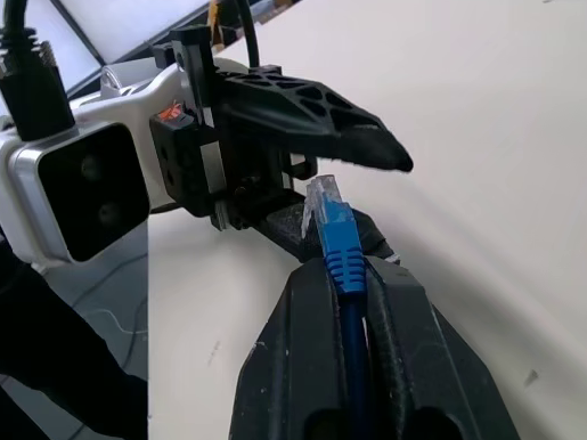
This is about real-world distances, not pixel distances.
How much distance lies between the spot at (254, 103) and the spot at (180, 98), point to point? 50 mm
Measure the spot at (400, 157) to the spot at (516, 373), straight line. 93 mm
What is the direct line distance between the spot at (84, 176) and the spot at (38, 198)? 17 mm
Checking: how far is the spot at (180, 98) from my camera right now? 183 mm
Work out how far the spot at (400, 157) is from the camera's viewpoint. 118 mm
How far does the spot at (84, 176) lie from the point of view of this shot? 156 mm
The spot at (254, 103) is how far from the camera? 147 mm
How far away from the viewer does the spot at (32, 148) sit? 146 mm
